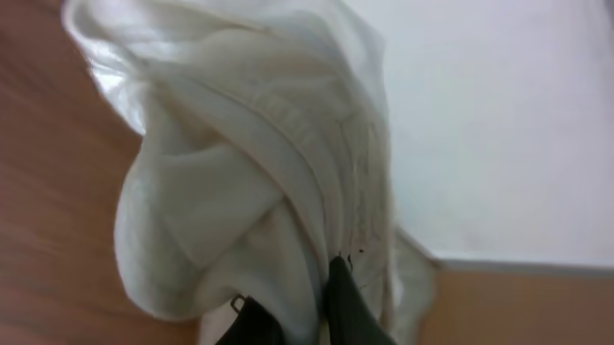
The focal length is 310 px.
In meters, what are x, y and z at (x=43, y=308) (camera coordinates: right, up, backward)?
(-0.229, -0.121, -0.271)

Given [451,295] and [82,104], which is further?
[451,295]

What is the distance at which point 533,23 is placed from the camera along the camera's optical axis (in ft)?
0.781

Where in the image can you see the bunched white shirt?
[240,172]

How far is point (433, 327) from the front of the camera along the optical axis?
0.604 metres

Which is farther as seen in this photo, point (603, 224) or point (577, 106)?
point (603, 224)

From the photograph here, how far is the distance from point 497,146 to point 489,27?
0.152 meters

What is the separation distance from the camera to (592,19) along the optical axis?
22.4 cm

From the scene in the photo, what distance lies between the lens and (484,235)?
525mm

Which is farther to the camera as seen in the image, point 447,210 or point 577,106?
point 447,210

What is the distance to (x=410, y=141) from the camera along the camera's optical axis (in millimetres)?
396

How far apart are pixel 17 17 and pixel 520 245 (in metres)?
0.724

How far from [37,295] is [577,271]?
0.737m

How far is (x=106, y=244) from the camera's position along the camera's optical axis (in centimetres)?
30.9

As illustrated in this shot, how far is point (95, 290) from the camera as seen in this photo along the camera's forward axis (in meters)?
0.297

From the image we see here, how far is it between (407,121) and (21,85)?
391 millimetres

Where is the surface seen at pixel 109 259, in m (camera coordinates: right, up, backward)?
(-0.194, -0.088, -0.309)

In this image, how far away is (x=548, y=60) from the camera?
0.844ft
